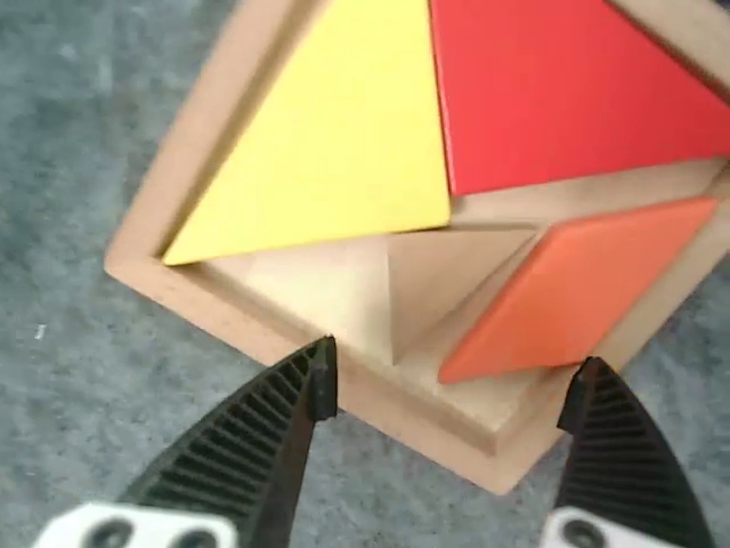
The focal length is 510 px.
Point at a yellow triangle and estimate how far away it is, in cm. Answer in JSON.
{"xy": [343, 150], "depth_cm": 11.5}
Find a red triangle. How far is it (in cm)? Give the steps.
Location: (559, 93)
Edges: (441, 98), (685, 69)
Span in the image = √((685 − 441)² + (98 − 69)²) = 246 px
Actual span ≈ 5.1 cm
Distance from the camera = focal length × actual span ÷ span in the image = 510 × 5.1 ÷ 246 = 10.6 cm
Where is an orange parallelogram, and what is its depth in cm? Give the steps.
Location: (570, 287)
Edges: (533, 249), (614, 324)
Span in the image = √((614 − 533)² + (324 − 249)²) = 110 px
Actual span ≈ 2.7 cm
Distance from the camera = focal length × actual span ÷ span in the image = 510 × 2.7 ÷ 110 = 12.5 cm
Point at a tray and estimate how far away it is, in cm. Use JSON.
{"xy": [172, 289], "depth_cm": 12.4}
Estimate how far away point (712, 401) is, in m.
0.14
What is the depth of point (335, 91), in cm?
11.1
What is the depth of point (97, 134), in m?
0.12
